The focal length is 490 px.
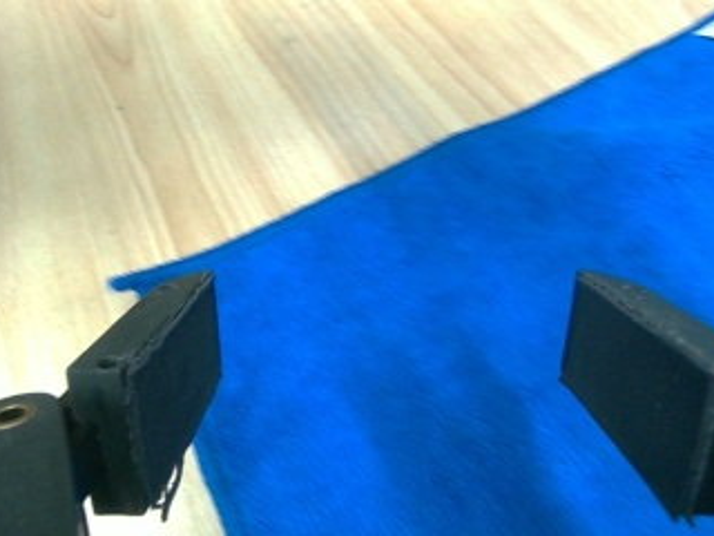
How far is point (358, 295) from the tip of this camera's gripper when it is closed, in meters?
0.049

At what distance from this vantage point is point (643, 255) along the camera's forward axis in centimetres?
15.8

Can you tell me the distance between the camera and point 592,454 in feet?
0.436

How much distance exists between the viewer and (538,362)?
0.145 metres

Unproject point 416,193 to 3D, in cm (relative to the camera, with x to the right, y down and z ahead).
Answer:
(2.2, -2.7, 17.8)

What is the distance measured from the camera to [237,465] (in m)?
0.139

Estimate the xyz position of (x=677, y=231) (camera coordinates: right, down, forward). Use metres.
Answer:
(0.107, -0.012, 0.162)

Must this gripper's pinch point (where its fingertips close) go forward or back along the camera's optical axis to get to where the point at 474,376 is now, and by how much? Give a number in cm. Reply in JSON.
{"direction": "forward", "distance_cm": 3.3}

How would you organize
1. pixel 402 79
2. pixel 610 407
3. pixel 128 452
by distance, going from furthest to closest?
pixel 402 79
pixel 610 407
pixel 128 452

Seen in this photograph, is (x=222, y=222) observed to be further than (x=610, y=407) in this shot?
Yes

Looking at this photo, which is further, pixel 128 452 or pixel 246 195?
pixel 246 195

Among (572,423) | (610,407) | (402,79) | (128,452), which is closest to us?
(128,452)

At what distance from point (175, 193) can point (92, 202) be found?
0.110 feet

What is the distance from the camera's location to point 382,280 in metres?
0.163

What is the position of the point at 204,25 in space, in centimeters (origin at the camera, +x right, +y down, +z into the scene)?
(-7.4, -11.8, 23.3)

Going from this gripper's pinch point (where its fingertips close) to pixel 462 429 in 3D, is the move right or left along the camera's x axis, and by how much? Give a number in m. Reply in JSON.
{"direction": "right", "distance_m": 0.023}

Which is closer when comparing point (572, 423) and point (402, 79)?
point (572, 423)

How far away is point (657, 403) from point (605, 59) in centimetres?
17.8

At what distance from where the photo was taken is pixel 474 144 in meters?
0.187

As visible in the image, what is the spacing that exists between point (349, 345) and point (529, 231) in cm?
7.3

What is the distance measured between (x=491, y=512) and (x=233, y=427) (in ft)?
0.251

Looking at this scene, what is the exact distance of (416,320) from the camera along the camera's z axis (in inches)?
6.10

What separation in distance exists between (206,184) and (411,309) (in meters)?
0.095

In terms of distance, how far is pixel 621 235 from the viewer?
16.3 centimetres

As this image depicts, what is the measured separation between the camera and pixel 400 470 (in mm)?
136

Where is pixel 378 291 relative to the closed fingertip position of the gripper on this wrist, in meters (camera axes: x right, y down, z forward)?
(-0.001, 0.001, 0.048)

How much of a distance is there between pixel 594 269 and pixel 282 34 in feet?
0.560
